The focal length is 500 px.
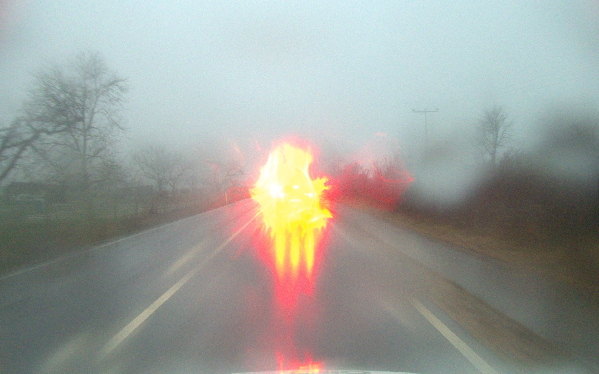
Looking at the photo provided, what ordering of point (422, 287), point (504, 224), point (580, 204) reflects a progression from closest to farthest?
point (422, 287) → point (580, 204) → point (504, 224)

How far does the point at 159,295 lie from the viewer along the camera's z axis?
21.9 feet

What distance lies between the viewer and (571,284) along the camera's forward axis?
30.2 feet

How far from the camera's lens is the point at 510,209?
1418cm

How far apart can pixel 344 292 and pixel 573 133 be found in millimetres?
7355

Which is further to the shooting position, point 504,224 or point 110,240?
point 110,240

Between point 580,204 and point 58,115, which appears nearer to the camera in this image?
point 580,204

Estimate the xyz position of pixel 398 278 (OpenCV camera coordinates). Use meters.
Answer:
(1.55, 1.50, 8.34)

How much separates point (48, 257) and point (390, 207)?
22.4 metres

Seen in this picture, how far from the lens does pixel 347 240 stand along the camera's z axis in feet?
50.0

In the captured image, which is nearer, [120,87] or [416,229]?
[416,229]

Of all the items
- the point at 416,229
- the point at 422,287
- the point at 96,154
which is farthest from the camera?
the point at 96,154

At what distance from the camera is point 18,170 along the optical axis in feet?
81.5

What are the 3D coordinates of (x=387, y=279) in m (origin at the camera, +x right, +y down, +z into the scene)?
(1.39, 1.52, 8.39)

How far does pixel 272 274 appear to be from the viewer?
8.84 meters

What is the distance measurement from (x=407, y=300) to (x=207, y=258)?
4717 mm

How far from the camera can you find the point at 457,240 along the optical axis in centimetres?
1587

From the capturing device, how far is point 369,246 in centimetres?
1373

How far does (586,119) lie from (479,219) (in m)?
7.29

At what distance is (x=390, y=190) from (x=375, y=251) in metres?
26.0

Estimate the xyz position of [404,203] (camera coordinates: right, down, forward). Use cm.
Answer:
(564, 106, 2839)

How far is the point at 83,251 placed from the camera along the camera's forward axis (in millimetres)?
12554

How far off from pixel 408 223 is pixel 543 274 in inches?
502
